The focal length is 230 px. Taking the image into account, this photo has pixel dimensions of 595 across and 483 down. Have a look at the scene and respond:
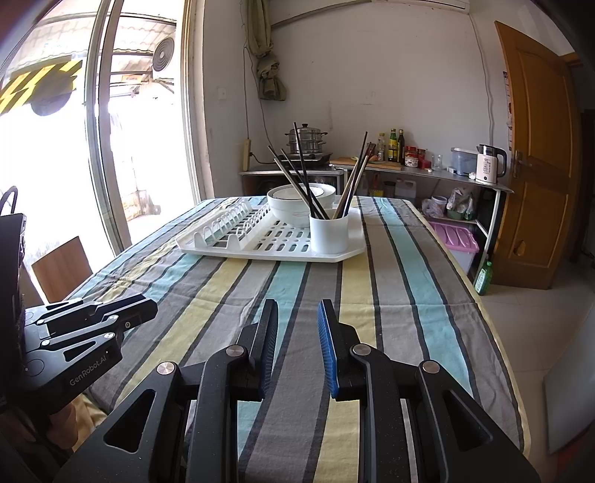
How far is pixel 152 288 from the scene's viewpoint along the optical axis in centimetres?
33.3

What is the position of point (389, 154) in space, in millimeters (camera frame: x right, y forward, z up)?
(689, 1492, 700)

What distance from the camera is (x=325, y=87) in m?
1.471

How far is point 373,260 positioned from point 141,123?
335.9 cm

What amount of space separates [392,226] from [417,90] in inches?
58.61

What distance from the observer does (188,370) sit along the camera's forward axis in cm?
7.0

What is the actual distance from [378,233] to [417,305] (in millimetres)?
231

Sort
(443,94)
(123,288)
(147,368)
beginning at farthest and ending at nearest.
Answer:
(443,94)
(123,288)
(147,368)

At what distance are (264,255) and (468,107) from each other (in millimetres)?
1840

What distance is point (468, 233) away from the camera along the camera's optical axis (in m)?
1.288

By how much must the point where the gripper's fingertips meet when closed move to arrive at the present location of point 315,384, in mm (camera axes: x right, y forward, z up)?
(17, 59, -91)

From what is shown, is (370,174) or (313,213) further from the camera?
(370,174)

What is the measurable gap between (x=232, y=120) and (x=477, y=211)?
1.898m

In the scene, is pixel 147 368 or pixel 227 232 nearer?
pixel 147 368

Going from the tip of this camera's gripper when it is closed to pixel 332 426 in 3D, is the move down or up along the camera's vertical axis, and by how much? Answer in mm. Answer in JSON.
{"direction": "down", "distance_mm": 112}

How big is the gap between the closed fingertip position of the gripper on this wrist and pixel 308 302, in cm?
17.1

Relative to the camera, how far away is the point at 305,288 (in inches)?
12.73

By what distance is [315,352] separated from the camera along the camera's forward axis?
0.224 meters

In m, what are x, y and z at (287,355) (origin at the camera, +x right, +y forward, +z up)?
(-0.009, 0.222, -0.111)

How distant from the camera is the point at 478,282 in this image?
3.871 feet

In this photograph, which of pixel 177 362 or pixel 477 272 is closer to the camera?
pixel 177 362

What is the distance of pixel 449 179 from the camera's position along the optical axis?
1.047 metres

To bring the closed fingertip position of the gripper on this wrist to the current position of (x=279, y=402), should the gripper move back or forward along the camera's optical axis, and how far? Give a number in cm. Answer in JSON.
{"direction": "forward", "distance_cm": 4.4}

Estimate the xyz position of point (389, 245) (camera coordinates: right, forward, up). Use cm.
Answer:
(18.3, 42.5, 0.9)

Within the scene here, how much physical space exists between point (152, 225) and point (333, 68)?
114.70 inches

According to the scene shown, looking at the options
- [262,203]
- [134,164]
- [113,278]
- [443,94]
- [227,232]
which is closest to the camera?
[113,278]

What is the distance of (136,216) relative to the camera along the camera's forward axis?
3.211 metres
